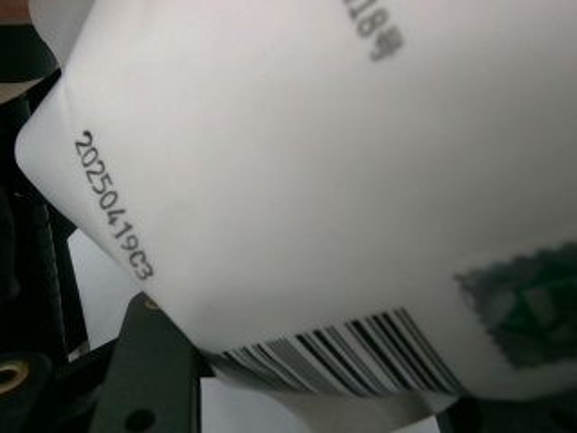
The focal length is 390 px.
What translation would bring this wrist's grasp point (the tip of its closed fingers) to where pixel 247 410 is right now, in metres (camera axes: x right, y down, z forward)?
(-0.019, 0.073, 0.047)

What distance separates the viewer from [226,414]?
164mm

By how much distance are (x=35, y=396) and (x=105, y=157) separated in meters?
0.040

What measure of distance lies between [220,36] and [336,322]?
1.66 inches

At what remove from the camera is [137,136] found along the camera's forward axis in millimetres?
60

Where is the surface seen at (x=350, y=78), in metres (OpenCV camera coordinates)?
(0.007, -0.016, 0.046)

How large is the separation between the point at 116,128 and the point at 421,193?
0.047 metres

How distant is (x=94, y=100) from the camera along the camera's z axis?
6.2 centimetres

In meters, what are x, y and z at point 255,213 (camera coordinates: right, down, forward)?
(-0.005, 0.000, 0.055)

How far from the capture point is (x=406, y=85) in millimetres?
44

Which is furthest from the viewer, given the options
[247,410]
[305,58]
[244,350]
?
[247,410]

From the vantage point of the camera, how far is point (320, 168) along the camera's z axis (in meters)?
0.050

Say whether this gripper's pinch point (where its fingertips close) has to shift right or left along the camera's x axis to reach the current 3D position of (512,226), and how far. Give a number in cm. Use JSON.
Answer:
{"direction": "right", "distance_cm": 2.3}

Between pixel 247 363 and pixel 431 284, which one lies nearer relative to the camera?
pixel 431 284

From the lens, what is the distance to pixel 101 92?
0.200 feet

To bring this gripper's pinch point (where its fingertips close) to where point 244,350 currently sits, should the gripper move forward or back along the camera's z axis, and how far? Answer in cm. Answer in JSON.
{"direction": "back", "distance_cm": 4.3}

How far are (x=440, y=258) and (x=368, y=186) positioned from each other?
1.2 cm

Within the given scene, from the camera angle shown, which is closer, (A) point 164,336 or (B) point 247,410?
(A) point 164,336

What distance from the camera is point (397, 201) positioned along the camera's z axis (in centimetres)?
4.9

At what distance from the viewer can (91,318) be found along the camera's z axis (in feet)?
0.866

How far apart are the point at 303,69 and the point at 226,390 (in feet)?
0.522

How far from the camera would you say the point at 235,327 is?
67mm

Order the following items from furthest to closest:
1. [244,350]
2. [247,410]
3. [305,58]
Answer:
[247,410]
[244,350]
[305,58]

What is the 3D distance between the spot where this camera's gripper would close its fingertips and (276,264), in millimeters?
56

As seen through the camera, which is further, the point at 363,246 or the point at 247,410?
the point at 247,410

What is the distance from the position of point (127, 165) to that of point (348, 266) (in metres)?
0.039

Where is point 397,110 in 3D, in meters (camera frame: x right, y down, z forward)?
(0.012, -0.012, 0.045)
